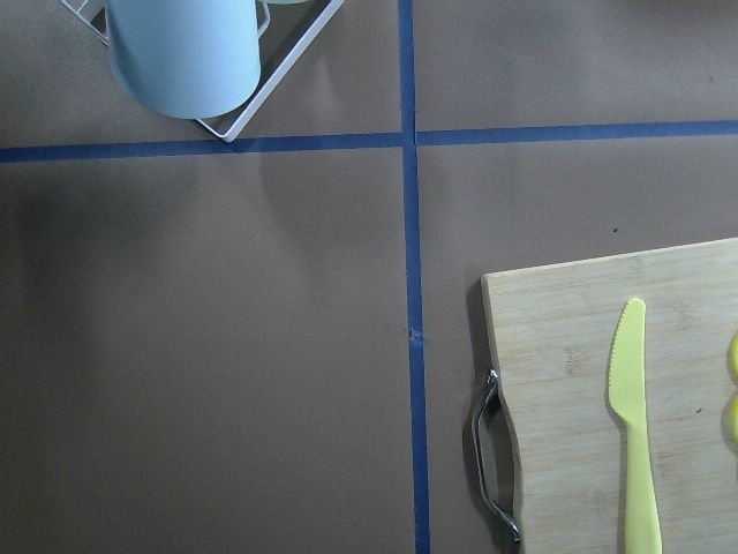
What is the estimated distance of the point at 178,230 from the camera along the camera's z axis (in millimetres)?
364

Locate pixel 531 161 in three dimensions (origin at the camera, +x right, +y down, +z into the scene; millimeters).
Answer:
(109, -81, 363)

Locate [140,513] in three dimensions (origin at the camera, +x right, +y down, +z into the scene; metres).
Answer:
(-0.155, 0.158, 0.362)

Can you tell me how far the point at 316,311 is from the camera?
14.29 inches

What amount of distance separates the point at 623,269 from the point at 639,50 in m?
0.15

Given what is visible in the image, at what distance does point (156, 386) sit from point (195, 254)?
0.09 metres

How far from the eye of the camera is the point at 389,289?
1.190 feet

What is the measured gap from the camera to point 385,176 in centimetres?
36.4

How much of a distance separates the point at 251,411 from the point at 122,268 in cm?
13.1

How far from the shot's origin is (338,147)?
36.4cm

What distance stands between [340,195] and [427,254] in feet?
0.23

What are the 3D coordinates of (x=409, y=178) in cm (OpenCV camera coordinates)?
(2.7, -6.9, 36.3)

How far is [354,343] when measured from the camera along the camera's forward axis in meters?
0.36

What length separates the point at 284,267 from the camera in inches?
14.31

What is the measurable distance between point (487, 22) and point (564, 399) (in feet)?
0.84

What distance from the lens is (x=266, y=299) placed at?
1.192 ft

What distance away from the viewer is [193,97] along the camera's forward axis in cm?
26.4

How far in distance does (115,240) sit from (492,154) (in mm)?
262
